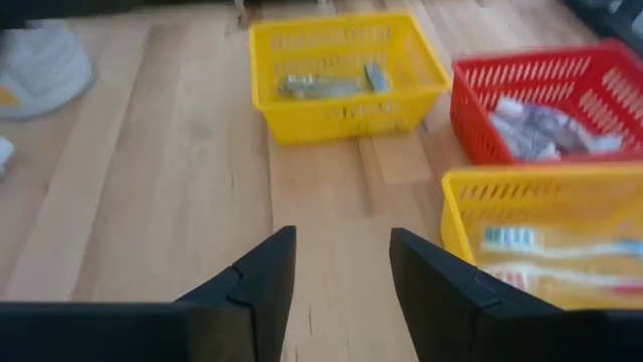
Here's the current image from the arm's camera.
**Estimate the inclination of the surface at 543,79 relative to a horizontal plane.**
About 78 deg

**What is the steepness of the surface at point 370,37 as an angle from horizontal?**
About 76 deg

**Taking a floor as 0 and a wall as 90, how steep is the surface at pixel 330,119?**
About 83 deg

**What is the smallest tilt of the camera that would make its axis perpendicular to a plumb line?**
About 56 deg

